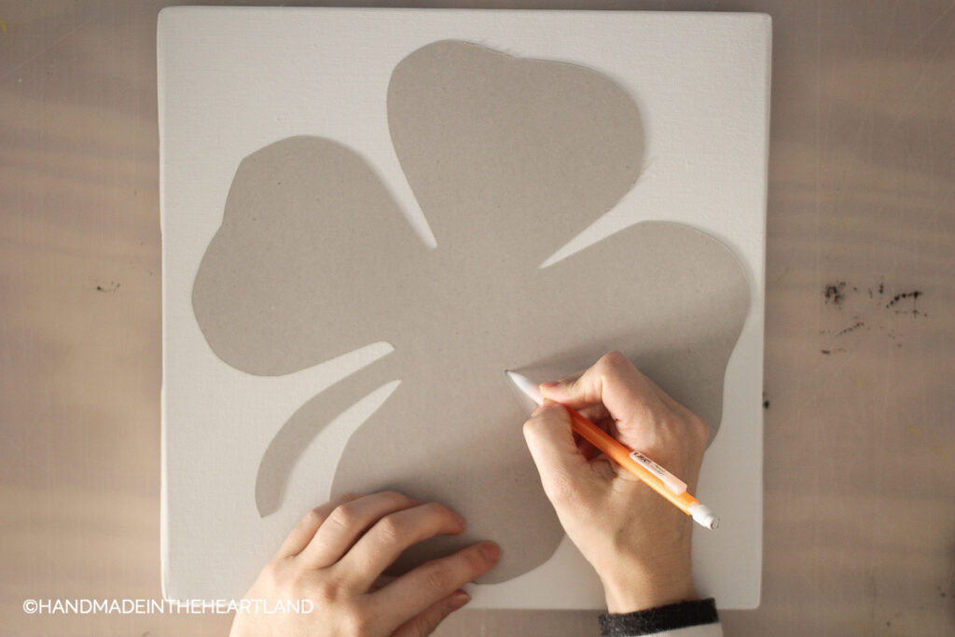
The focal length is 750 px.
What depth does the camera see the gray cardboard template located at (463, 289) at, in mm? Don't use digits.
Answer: Three hundred ninety-two millimetres
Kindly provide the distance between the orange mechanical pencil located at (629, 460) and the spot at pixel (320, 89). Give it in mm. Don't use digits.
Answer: Two hundred forty-five millimetres
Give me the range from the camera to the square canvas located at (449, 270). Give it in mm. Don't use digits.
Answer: Three hundred ninety-two millimetres
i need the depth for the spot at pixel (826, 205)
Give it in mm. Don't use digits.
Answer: Four hundred eight millimetres
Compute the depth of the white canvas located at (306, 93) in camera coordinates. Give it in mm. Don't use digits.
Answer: Three hundred ninety-five millimetres
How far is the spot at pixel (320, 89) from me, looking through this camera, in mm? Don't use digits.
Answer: Three hundred ninety-five millimetres
